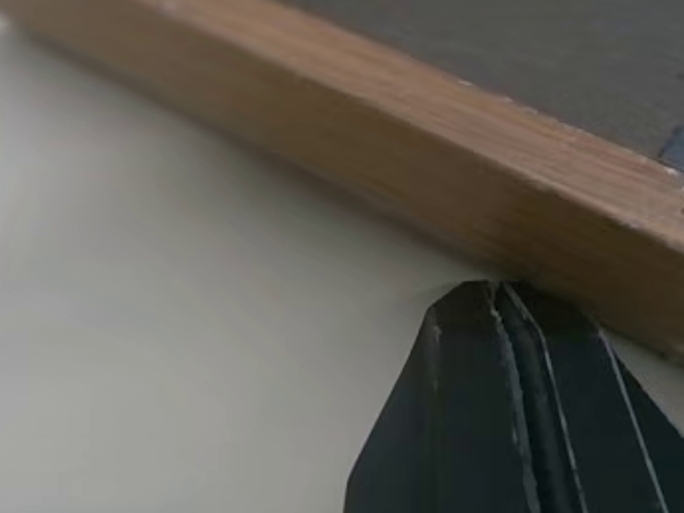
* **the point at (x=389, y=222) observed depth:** 4.4 in
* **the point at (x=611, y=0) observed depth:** 3.9 in
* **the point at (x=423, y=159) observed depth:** 3.4 in
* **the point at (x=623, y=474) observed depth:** 2.4 in
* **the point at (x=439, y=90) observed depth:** 3.4 in
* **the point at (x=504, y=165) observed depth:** 3.2 in
